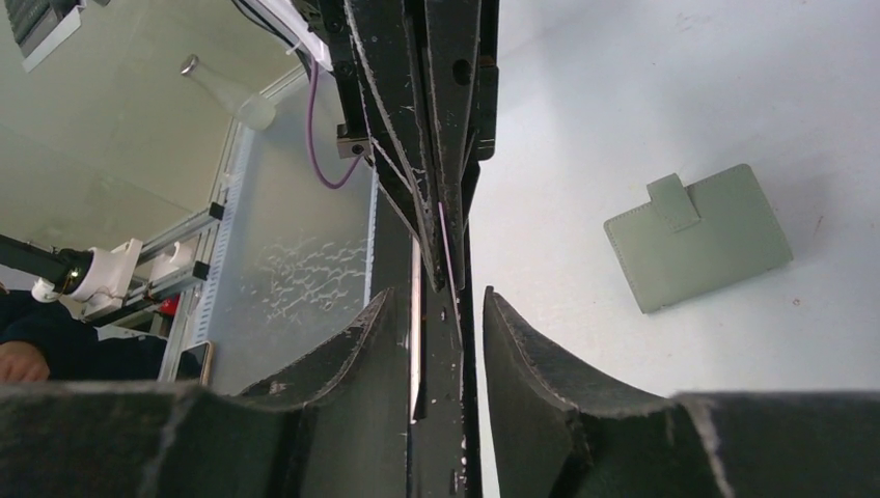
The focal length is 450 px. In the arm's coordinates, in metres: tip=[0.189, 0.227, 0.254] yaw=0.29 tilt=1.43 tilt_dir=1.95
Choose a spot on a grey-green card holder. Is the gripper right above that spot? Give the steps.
Grey-green card holder: pixel (697, 241)
Going straight down, the gripper lands at: (620, 406)
Gap right in the picture ≈ 0.081 m
Gap up in the picture ≈ 0.100 m
Picture right, in the arm's axes = (cos(yaw), sin(yaw)) = (cos(0.29), sin(0.29)) = (0.958, 0.286)
Picture up, in the arm's axes = (-sin(yaw), cos(yaw)) = (-0.286, 0.958)
Move = gap right · picture right + gap up · picture up = 0.081 · (0.958, 0.286) + 0.100 · (-0.286, 0.958) = (0.049, 0.119) m
Target = tip + move = (0.189, 0.227) + (0.049, 0.119) = (0.238, 0.346) m
Distance to move = √(0.049² + 0.119²) = 0.129 m
Lined up (within 0.02 m)? 0.129 ≥ 0.02, so no
